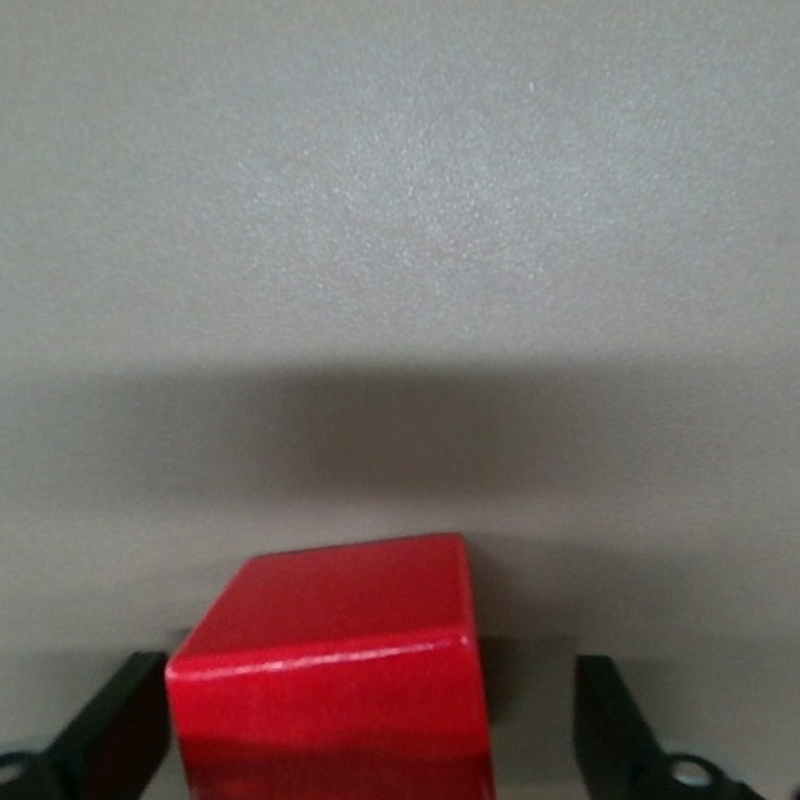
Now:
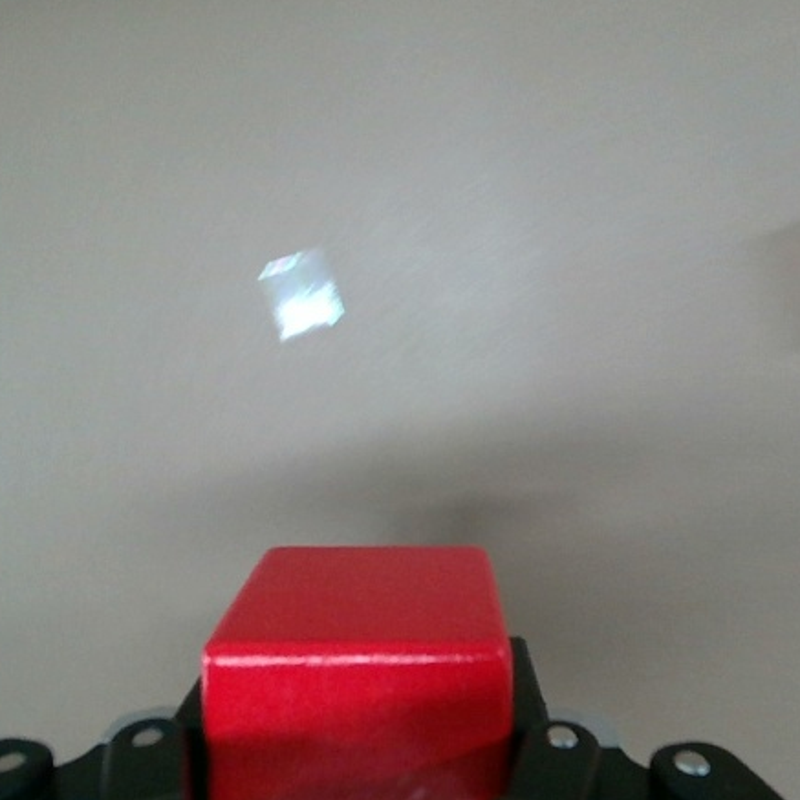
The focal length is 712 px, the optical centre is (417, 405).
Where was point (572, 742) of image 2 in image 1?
on the gripper
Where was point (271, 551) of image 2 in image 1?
moved
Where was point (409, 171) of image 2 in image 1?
out of view
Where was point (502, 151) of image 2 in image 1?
out of view
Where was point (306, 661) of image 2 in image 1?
moved
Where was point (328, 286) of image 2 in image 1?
out of view
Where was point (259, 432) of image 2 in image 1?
[240, 130]
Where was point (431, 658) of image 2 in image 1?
moved
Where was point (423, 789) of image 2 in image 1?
moved
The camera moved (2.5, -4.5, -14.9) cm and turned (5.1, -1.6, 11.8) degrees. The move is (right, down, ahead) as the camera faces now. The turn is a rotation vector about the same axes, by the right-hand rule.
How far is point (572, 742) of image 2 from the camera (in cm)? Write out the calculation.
In image 1: it moves with the camera, so can't triangulate
Depth ≈ 11.3 cm
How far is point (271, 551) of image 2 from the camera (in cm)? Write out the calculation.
In image 1: it moved, so can't triangulate
Depth ≈ 16.1 cm
